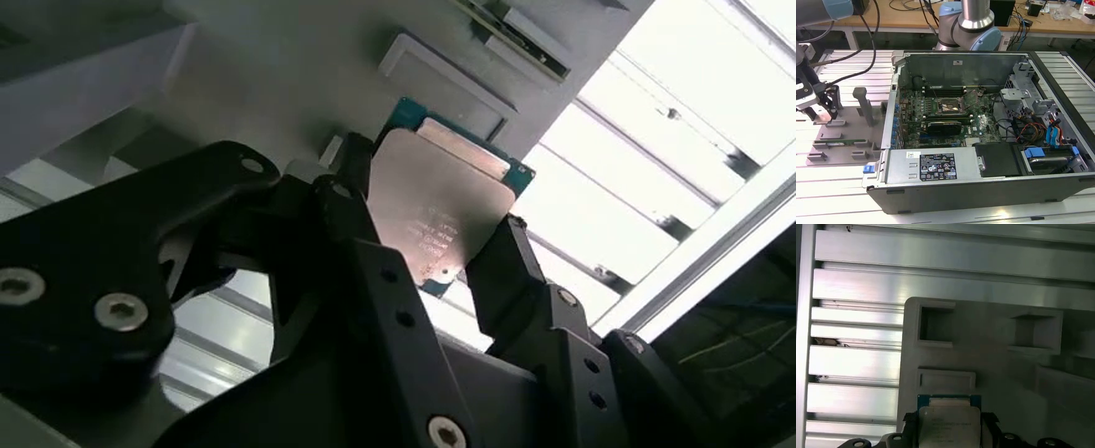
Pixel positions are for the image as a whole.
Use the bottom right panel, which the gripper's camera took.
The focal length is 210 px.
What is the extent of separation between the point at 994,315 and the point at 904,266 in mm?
106

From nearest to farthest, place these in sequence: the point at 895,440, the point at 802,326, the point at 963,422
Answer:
the point at 895,440, the point at 963,422, the point at 802,326

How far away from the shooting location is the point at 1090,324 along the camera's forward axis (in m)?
0.229

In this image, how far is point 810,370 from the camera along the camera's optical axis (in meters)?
0.214

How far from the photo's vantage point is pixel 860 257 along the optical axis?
0.217 meters

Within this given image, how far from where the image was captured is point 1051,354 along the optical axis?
185mm

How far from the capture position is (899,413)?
0.706ft

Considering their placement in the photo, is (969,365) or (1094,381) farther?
(969,365)

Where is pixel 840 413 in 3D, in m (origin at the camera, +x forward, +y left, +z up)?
(0.218, 0.112, -0.082)

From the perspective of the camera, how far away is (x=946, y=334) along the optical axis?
217 mm

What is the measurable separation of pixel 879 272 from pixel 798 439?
195 millimetres

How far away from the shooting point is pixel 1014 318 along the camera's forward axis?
8.60 inches

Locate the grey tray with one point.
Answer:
[1007, 374]

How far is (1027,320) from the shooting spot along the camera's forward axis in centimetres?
22.1

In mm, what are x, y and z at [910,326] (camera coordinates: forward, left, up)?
(215, 36, 10)

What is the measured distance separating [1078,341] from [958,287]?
13.3 centimetres

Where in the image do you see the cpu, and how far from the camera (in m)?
(949,427), 0.141 m

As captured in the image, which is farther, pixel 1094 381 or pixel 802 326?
pixel 802 326

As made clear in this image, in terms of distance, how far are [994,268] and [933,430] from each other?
6.68 inches
